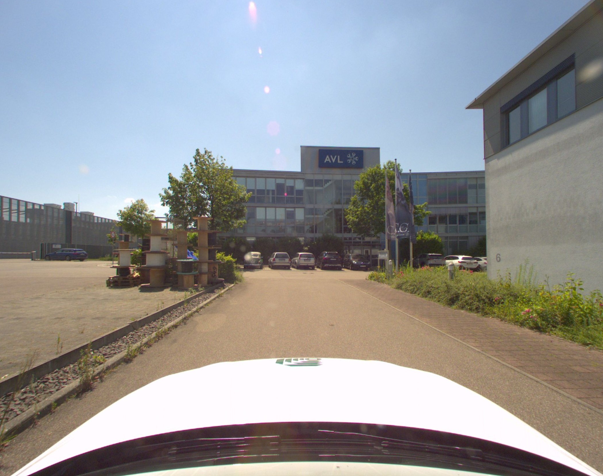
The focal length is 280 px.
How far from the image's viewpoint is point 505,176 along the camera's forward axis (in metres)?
12.9

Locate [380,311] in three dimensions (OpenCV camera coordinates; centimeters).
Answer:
(202, 186, 714)

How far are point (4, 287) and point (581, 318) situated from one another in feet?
53.8

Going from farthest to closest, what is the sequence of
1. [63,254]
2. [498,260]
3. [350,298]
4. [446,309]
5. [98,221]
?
1. [98,221]
2. [63,254]
3. [498,260]
4. [350,298]
5. [446,309]

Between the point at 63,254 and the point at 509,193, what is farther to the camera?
the point at 63,254

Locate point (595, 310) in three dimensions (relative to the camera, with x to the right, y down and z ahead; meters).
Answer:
(5.60, 1.38, 5.41)

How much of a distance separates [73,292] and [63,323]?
498 centimetres

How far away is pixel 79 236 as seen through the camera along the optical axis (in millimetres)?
54645

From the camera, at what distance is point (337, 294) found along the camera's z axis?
993 centimetres

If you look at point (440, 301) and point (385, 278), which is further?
point (385, 278)

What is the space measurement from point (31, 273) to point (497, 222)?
81.8 feet

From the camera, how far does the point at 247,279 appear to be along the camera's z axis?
1534 centimetres

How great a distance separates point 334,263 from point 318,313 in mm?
17812

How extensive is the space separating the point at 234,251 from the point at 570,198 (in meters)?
25.7

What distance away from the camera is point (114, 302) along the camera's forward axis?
7507mm

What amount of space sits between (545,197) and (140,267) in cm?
1649

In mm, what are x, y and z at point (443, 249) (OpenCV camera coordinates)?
(15665, 1367, 31499)

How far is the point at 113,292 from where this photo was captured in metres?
9.39

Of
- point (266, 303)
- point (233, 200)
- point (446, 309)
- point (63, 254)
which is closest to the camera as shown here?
point (446, 309)

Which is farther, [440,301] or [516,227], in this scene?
[516,227]

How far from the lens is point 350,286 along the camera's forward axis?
40.7ft

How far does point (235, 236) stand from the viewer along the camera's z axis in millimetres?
33393

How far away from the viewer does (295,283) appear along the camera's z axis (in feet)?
43.8
